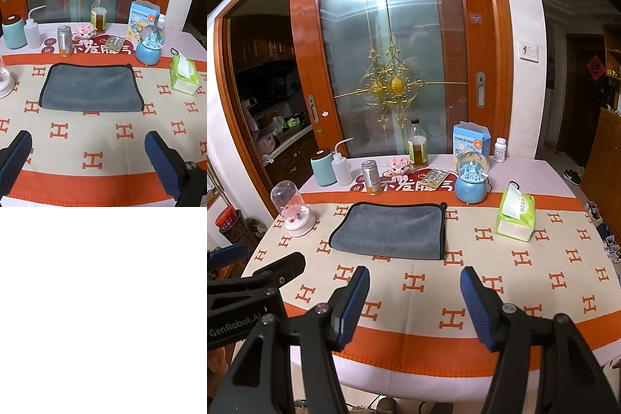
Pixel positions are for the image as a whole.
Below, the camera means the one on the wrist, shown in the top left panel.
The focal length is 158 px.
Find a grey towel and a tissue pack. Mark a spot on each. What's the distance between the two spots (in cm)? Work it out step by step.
Grey towel: at (91, 88), depth: about 48.3 cm
Tissue pack: at (183, 77), depth: about 45.8 cm
Offset across the image: about 31.4 cm
Depth offset = 48.3 - 45.8 = 2.5 cm
Total distance = sqrt(offset across the image^2 + depth offset^2) = sqrt(31.4^2 + 2.5^2) = 31.5 cm
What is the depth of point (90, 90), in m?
0.477
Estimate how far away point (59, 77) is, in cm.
50.9
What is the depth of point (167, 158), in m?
0.079
